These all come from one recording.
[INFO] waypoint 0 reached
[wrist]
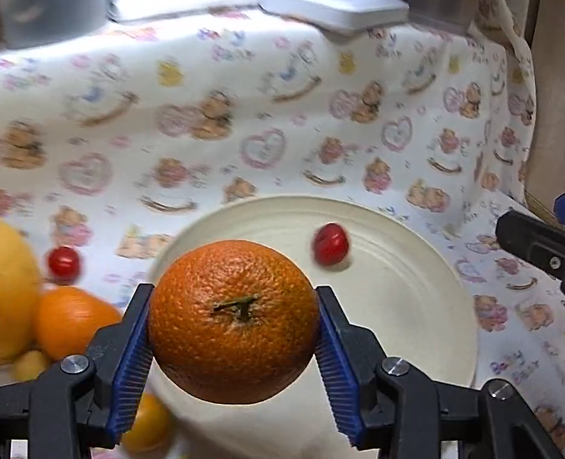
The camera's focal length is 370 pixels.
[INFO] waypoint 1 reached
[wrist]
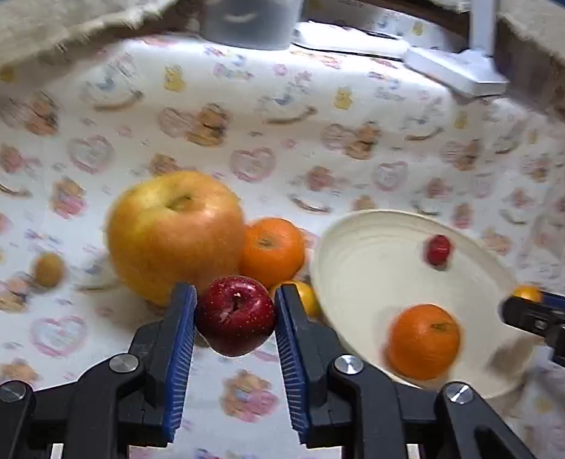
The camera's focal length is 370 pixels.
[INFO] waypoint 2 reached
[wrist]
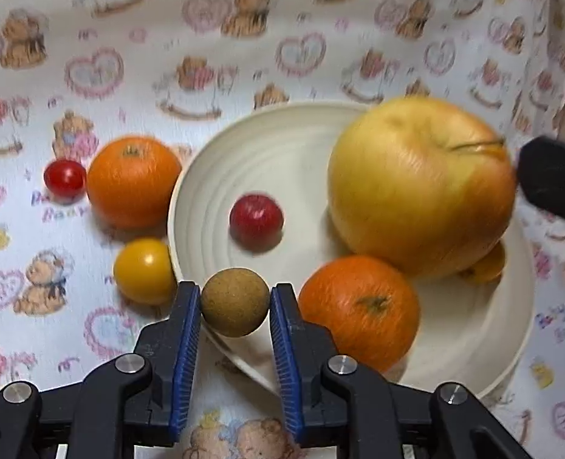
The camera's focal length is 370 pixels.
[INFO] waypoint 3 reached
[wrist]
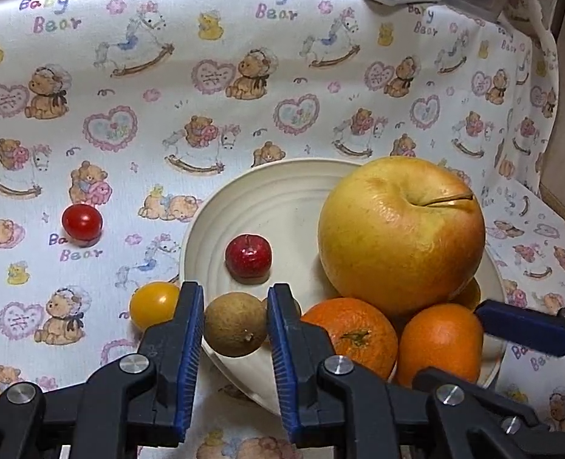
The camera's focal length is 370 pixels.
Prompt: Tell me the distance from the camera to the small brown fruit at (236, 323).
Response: I'd say 12.3 centimeters.

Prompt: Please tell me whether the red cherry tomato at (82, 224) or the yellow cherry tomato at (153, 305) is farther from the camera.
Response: The red cherry tomato is farther.

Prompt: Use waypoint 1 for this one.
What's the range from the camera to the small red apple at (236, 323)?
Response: The depth is 10.7 centimeters.

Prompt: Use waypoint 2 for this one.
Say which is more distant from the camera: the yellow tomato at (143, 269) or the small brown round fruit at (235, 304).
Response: The yellow tomato is further.

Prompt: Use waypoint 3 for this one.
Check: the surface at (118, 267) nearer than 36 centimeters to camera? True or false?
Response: true

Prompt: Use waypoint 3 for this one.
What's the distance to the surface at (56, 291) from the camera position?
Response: I'd estimate 18.5 centimeters.

